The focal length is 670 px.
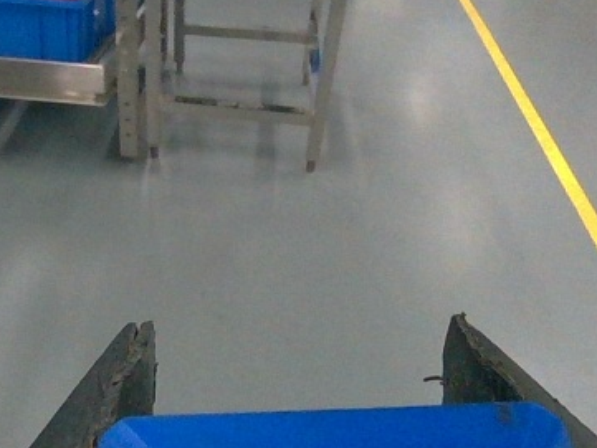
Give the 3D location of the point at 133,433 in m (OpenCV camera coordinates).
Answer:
(-0.018, 0.023, 0.072)

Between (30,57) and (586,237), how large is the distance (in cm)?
153.0

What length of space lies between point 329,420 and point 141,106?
6.347 ft

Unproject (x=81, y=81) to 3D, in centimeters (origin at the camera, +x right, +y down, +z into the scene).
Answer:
(-53.0, -34.8, 158.9)

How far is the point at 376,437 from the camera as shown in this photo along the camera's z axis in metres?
0.065

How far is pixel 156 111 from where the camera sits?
185.2cm

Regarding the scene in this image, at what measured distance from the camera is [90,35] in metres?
1.627

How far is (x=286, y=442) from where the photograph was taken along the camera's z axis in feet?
0.207

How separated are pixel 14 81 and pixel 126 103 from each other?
0.304 meters

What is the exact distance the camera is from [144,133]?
1960mm

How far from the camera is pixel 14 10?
151.3 cm

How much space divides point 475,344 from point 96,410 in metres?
0.046

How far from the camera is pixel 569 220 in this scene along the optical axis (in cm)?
194.5

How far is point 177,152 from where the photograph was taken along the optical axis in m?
1.986

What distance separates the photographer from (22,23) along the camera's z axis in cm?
153.1

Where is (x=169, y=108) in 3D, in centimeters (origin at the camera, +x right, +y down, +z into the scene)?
(-36.1, -32.4, 184.1)

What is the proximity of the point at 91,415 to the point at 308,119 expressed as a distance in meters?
1.824
